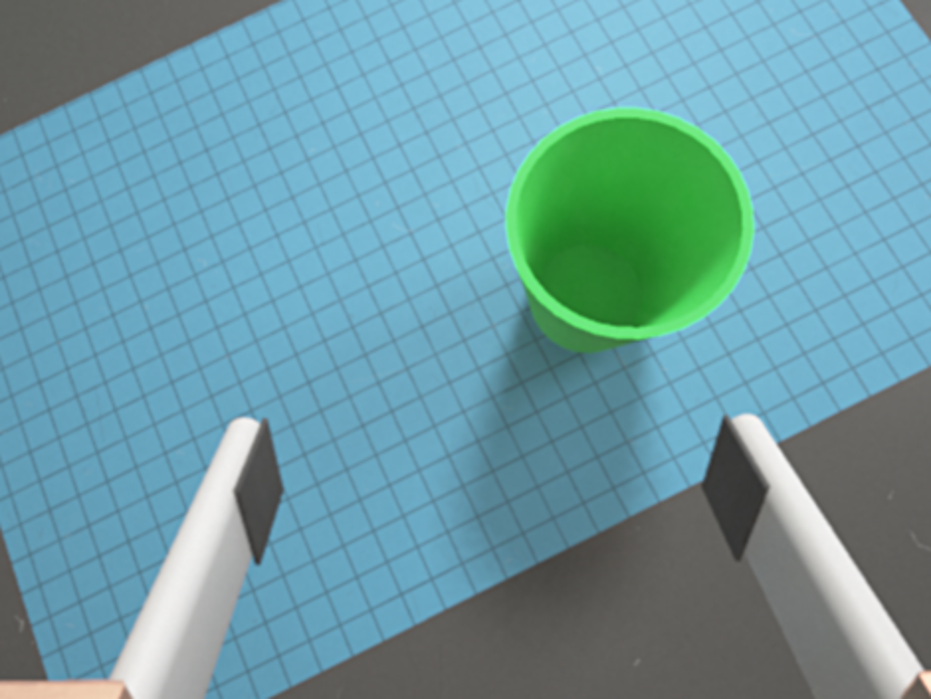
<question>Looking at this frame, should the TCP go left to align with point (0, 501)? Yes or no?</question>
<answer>yes</answer>
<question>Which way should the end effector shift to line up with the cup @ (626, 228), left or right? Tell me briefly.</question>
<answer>The lateral correction needed for the cup @ (626, 228) is to the right.</answer>
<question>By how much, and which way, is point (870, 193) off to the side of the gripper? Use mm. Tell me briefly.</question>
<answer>Measured sideways from the fingers, the position of point (870, 193) is 181 mm right.</answer>
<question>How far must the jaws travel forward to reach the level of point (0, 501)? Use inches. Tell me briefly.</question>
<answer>Depth-wise, along the approach, point (0, 501) lies in front of the fingers by 3.6 in.</answer>
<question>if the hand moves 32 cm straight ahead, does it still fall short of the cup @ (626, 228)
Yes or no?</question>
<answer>no</answer>
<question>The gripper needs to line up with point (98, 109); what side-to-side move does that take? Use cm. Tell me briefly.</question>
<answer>Relative to the jaws, the side-to-side position of point (98, 109) is 19.2 cm left.</answer>
